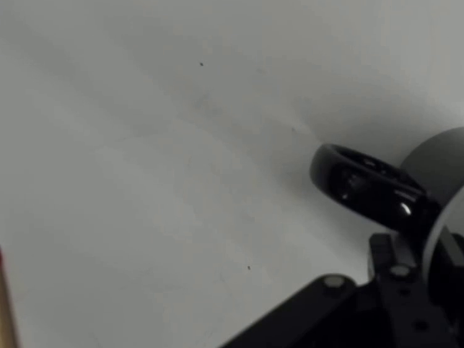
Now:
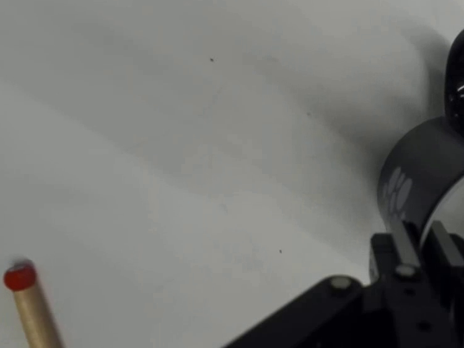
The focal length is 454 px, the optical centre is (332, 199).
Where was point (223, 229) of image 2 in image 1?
[195, 237]
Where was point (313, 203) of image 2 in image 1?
[290, 221]
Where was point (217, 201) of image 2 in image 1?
[192, 207]
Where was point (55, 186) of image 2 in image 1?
[32, 171]
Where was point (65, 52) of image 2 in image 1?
[61, 40]
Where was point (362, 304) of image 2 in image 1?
on the gripper
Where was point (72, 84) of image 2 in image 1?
[63, 72]
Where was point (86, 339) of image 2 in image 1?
[42, 332]
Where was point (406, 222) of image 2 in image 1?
moved
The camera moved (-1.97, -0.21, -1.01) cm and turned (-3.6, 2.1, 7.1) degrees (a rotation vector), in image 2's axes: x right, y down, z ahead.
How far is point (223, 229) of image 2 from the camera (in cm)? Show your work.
Same point in image 1: (195, 237)
Lens distortion: small
Corrected for the turn = (195, 237) rotated by (3.6, -2.1, -7.1) degrees = (181, 227)
Parallax in x = 181 - 223 = -42 px
Pixels from centre = 181 - 332 = -151 px
Depth = (focal length × move right - pixels from centre × move ahead) / parallax = (454 × (-1.97) - (-151) × (-1.01)) / (-42) = (-894.38 - 152.51) / (-42) = -1046.89 / (-42) = 24.9 cm
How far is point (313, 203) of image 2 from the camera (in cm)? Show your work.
Same point in image 1: (290, 221)
Lens distortion: small
Corrected for the turn = (290, 221) rotated by (3.6, -2.1, -7.1) degrees = (275, 199)
Parallax in x = 275 - 313 = -38 px
Pixels from centre = 275 - 332 = -57 px
Depth = (focal length × move right - pixels from centre × move ahead) / parallax = (454 × (-1.97) - (-57) × (-1.01)) / (-38) = (-894.38 - 57.57) / (-38) = -951.95 / (-38) = 25.1 cm
